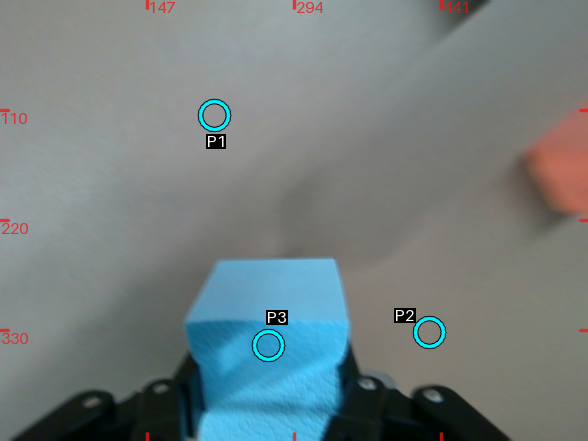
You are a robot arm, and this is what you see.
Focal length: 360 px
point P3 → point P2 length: 20.2 centimeters
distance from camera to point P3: 12.2 centimeters
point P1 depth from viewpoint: 21.2 centimeters
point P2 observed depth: 28.2 centimeters
